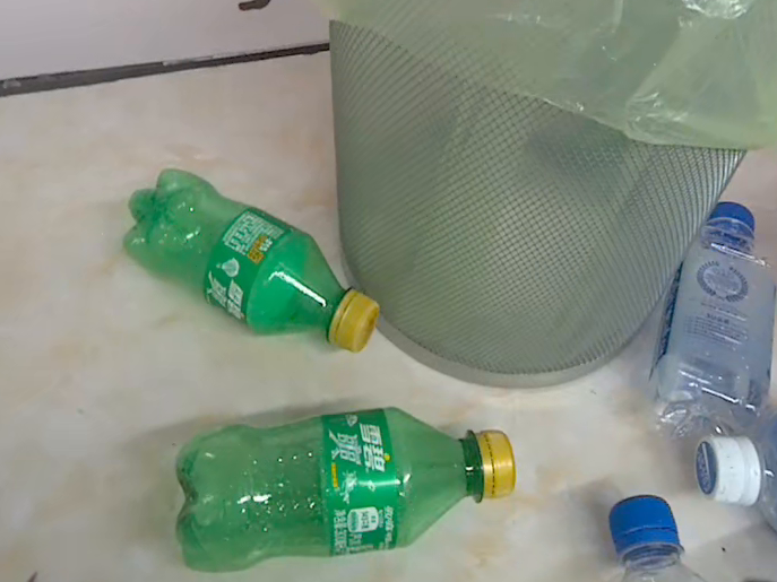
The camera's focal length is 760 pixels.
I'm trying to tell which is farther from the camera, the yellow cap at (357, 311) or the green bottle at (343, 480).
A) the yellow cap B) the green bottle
A
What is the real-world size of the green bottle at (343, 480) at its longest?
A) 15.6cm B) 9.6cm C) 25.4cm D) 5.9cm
A
